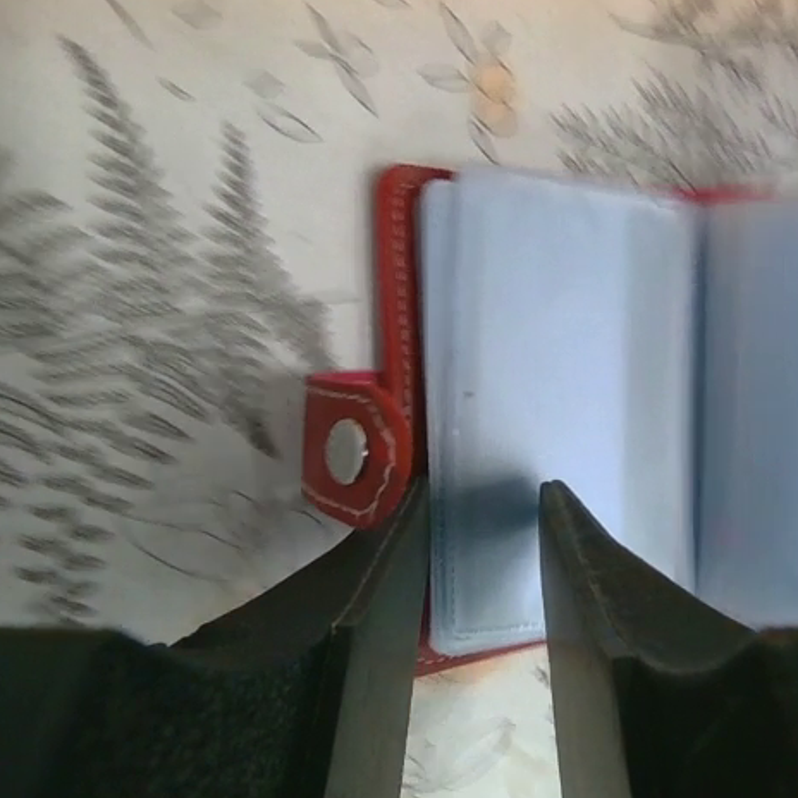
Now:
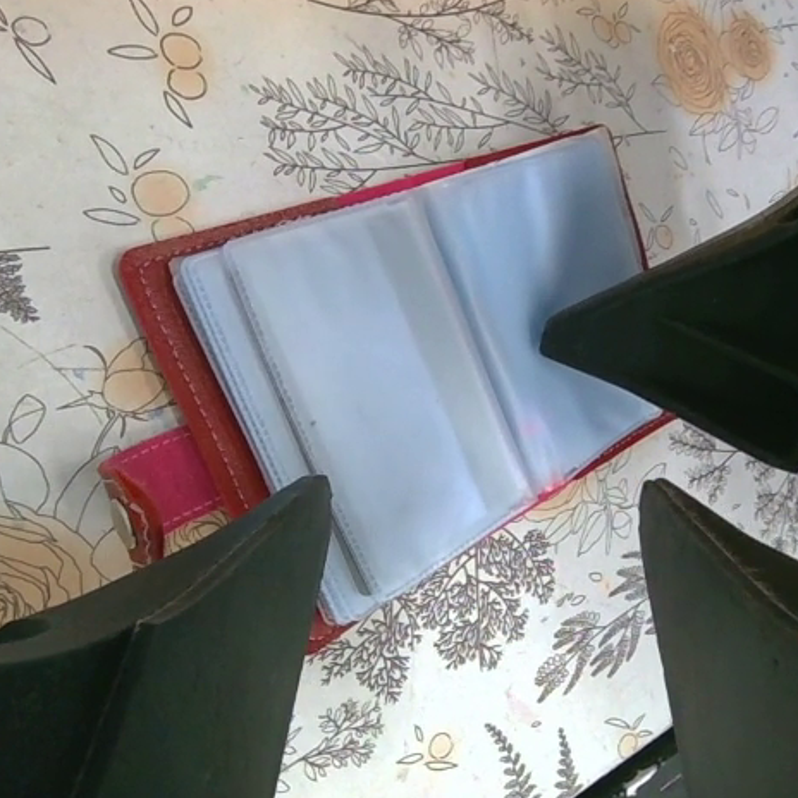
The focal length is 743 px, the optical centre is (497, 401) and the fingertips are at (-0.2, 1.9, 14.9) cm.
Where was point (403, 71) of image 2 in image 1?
[696, 102]
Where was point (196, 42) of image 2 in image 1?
[509, 70]
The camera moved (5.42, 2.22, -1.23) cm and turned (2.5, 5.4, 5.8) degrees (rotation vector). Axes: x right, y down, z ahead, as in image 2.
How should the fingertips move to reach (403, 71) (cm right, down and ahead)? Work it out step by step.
In image 1: (696, 102)
Lens distortion: small
Without the rotation = (696, 102) rotated by (-2.5, -5.4, -5.8) degrees = (592, 130)
Disparity in x = 592 - 403 = 189 px
Pixels from centre = 592 - 497 = 95 px
Depth = (focal length · move right - pixels from centre · move ahead) / disparity = (743 · 5.42 - 95 · (-1.23)) / 189 = (4027.06 - (-116.85)) / 189 = 4143.91 / 189 = 21.9 cm
Right of the camera = (x - centre x) · depth / focal length = (403 - 497) · 21.9 / 743 = -2.8 cm
Down from the camera = (y - centre y) · depth / focal length = (71 - 401) · 21.9 / 743 = -9.7 cm
From the fingertips = (right, down, depth) - fingertips = (-2.8, -9.7, 21.9) - (-0.2, 1.9, 14.9) = (-2.6, -11.6, 7.0) cm
Between the fingers? no
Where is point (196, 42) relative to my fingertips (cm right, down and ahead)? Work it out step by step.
In image 1: (509, 70)
Lens distortion: small
Without the rotation = (509, 70) rotated by (-2.5, -5.4, -5.8) degrees = (408, 111)
Disparity in x = 408 - 196 = 212 px
Pixels from centre = 408 - 497 = -89 px
Depth = (focal length · move right - pixels from centre · move ahead) / disparity = (743 · 5.42 - (-89) · (-1.23)) / 212 = (4027.06 - 109.47) / 212 = 3917.59 / 212 = 18.5 cm
Right of the camera ≈ -7.6 cm
Down from the camera ≈ -9.1 cm
From the fingertips = (right, down, depth) - fingertips = (-7.6, -9.1, 18.5) - (-0.2, 1.9, 14.9) = (-7.4, -11.0, 3.6) cm
Between the fingers? no
